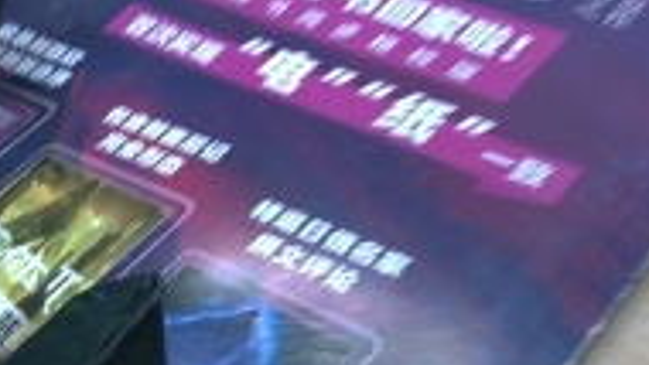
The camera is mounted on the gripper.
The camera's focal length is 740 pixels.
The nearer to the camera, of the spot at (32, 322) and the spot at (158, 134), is the spot at (32, 322).
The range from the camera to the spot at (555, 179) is 13 centimetres.
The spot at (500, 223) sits 13 centimetres from the camera.
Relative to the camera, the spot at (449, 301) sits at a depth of 12 centimetres.
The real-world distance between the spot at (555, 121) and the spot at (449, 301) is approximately 4 centimetres.
